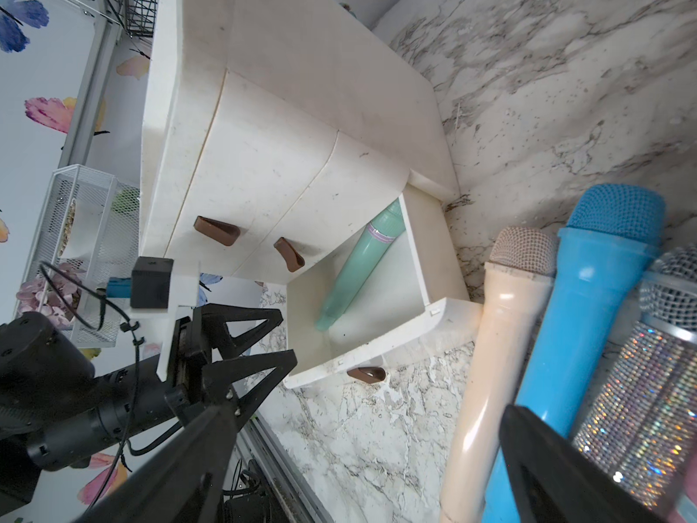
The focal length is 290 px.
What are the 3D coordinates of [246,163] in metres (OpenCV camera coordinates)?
(-0.074, -0.067, 0.216)

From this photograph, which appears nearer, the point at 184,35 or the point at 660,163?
the point at 184,35

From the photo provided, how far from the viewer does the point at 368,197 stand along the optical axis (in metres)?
0.26

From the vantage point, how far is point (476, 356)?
0.22m

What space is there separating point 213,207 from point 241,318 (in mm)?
110

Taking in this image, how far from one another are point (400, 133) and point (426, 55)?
0.20 meters

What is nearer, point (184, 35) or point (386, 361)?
point (184, 35)

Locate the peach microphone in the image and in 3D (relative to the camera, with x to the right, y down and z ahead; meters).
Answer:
[503, 326], at (0.113, 0.044, 0.208)

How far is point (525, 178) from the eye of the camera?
251 millimetres

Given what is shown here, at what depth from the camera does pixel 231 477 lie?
2.145 feet

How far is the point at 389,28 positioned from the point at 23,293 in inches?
26.65

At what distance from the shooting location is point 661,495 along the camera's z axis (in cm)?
13.7

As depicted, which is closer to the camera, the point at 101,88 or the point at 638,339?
the point at 638,339

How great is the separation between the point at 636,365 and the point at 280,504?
0.53 m

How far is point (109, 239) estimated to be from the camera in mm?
492

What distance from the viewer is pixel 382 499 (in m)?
0.32

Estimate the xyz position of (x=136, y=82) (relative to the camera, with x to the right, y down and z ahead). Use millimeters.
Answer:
(-456, -359, 641)

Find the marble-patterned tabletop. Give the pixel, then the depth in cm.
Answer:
(548, 89), 24.7 cm

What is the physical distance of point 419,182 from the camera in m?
0.27
